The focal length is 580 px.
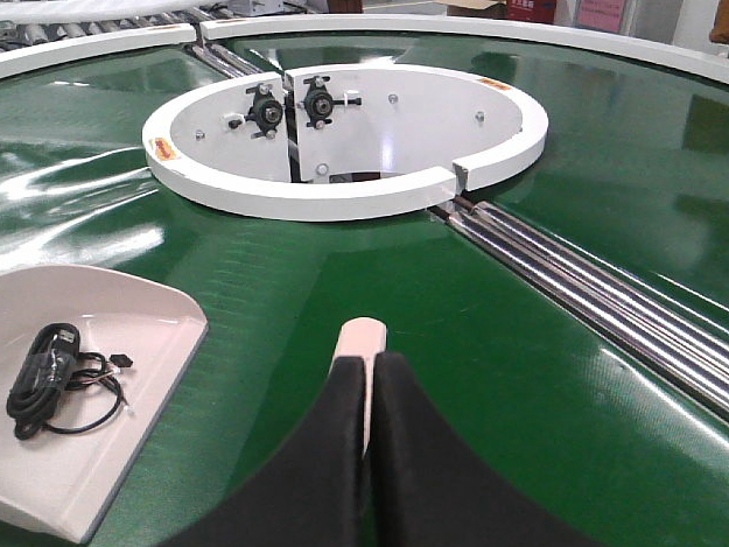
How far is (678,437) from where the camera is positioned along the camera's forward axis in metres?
0.436

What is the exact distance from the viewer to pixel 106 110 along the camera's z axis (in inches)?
41.62

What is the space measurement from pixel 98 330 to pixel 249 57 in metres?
1.029

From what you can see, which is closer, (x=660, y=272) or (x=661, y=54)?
(x=660, y=272)

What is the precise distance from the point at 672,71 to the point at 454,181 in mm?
848

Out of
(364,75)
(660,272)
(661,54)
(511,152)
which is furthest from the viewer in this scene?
(661,54)

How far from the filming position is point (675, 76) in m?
1.242

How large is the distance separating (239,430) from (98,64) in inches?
46.52

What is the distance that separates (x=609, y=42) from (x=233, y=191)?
113.6cm

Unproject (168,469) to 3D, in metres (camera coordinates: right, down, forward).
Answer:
(-0.138, 0.138, 0.416)

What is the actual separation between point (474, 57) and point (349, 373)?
1419 mm

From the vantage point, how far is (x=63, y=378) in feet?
1.480

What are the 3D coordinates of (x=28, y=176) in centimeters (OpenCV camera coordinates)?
(-47.2, -13.7, 81.9)

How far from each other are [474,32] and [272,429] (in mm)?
1435

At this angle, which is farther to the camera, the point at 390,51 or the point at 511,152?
the point at 390,51

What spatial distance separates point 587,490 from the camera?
1.316 ft

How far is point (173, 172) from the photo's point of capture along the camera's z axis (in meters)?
0.742

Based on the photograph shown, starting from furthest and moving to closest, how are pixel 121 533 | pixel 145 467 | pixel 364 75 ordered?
pixel 364 75 → pixel 145 467 → pixel 121 533

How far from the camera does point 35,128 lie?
0.977 m

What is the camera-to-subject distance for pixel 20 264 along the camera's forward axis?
24.96 inches

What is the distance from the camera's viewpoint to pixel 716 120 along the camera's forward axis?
1.012 m

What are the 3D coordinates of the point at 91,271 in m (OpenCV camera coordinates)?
(-0.243, -0.002, 0.520)
